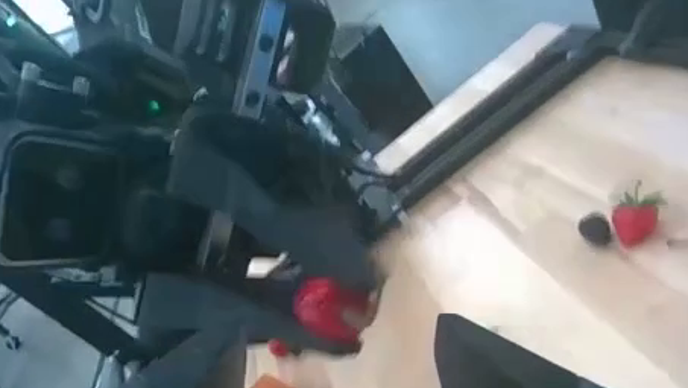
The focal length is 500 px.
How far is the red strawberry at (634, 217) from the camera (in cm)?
38.6
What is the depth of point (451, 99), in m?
0.763
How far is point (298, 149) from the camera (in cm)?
18.2
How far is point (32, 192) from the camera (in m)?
0.164
